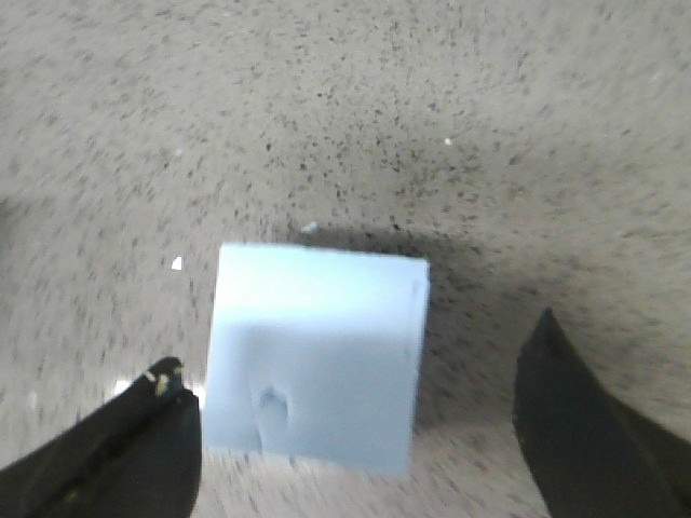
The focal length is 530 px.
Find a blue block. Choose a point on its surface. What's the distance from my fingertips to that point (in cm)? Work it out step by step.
Where the fingertips would meet: at (355, 392), depth ≈ 11.7 cm
Blue block: at (317, 328), depth ≈ 14.6 cm
Ahead = object depth - fingertip depth = 14.6 - 11.7 = 2.9 cm
Right of the fingertips ≈ -1.0 cm
Down from the fingertips ≈ -0.9 cm
Distance = √(ahead² + right² + down²) = √(2.9² + (-1.0)² + (-0.9)²) = 3.2 cm
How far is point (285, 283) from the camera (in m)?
0.147
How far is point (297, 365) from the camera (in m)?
0.145
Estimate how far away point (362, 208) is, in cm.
21.0
